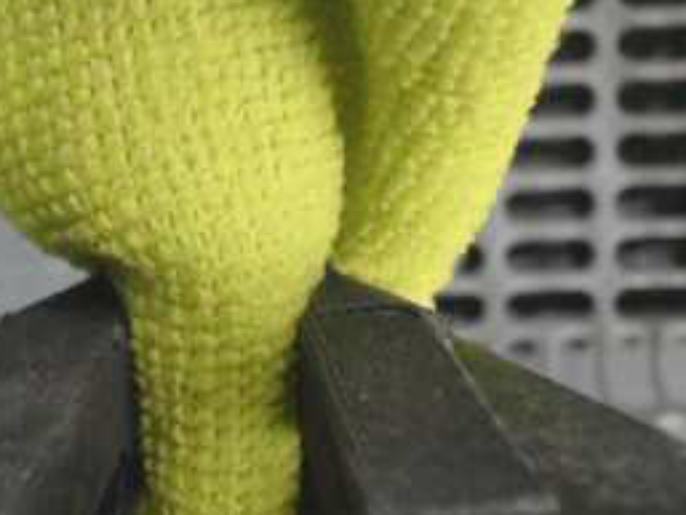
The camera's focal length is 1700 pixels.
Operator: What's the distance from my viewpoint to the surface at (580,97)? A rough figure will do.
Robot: ~0.48 metres.
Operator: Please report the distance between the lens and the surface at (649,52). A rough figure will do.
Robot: ~0.47 metres.
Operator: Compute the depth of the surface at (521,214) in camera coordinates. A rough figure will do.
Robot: ~0.48 metres.
